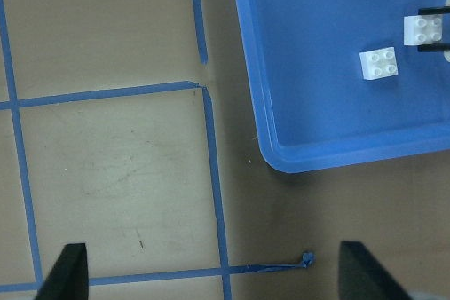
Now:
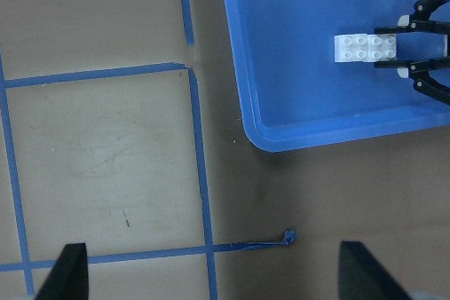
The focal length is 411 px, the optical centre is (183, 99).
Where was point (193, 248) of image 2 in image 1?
[208, 269]
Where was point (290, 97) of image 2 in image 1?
[308, 115]
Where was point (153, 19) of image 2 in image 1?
[167, 38]
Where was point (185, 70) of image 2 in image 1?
[199, 89]
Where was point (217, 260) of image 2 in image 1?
[232, 282]
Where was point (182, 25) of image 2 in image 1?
[196, 43]
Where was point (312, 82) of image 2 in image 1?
[331, 100]
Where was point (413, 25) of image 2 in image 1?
moved
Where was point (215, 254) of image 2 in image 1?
[231, 276]
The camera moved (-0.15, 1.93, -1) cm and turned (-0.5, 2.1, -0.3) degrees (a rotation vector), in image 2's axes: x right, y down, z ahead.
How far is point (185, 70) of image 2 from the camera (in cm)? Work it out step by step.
In image 1: (199, 89)
Lens distortion: small
Corrected for the turn = (199, 89) rotated by (0.5, -2.1, 0.3) degrees = (184, 85)
Disparity in y = 85 - 70 = 15 px
Pixels from centre = 85 - 99 = -14 px
Depth = (focal length * move down - pixels from centre * move ahead) / disparity = (411 * 1.93 - (-14) * (-1)) / 15 = (793.23 - 14) / 15 = 779.23 / 15 = 51.9 cm
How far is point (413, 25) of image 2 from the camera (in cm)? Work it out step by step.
In image 1: it moved, so can't triangulate
Depth ~ 44.6 cm
